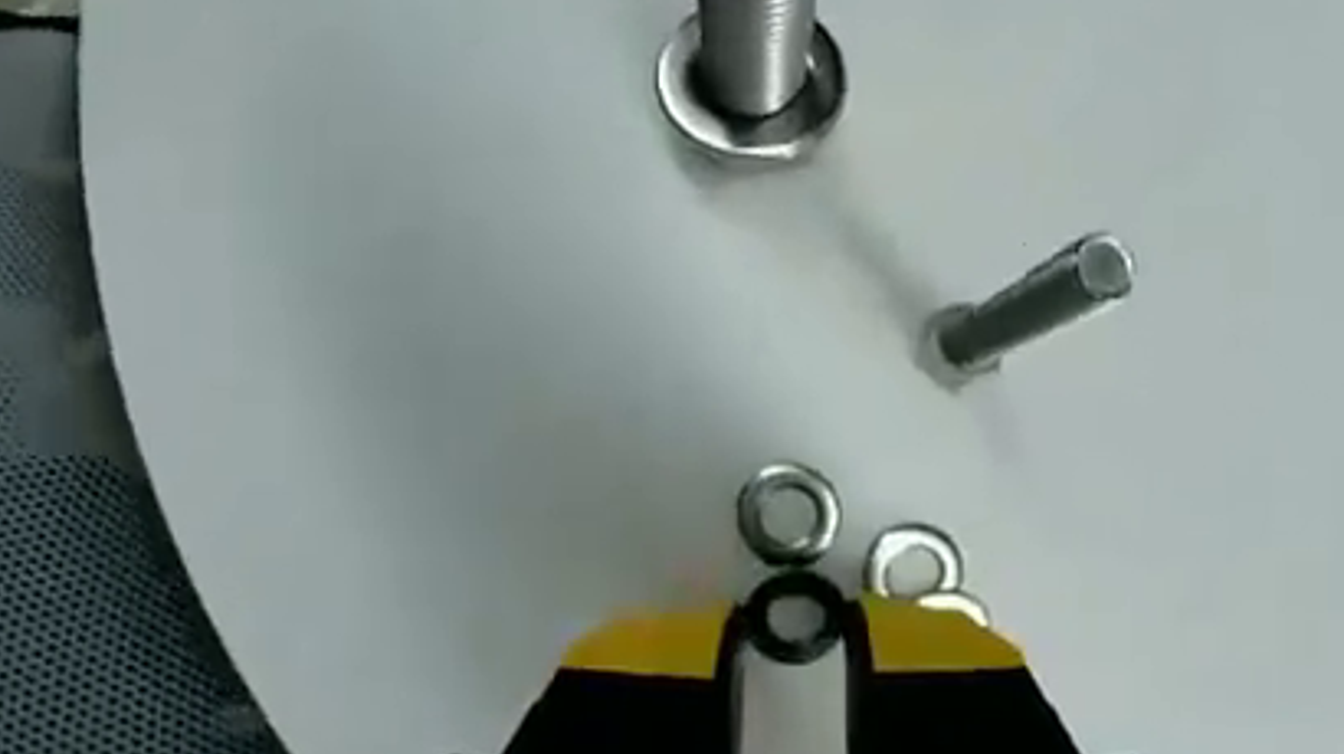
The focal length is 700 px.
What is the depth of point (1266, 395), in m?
0.13
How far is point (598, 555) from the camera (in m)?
0.12
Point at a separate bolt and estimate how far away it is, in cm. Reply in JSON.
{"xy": [1086, 280], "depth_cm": 7.6}
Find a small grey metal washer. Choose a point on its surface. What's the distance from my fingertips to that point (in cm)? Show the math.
Where the fingertips would meet: at (821, 579), depth ≈ 12.8 cm
Small grey metal washer: at (781, 480), depth ≈ 12.6 cm
Forward = object depth − fingertip depth = 12.6 − 12.8 = -0.2 cm
Right of the fingertips ≈ -0.8 cm
Down from the fingertips ≈ -2.1 cm
Distance = √(forward² + right² + down²) = √((-0.2)² + (-0.8)² + (-2.1)²) = 2.3 cm
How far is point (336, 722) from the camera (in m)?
0.11
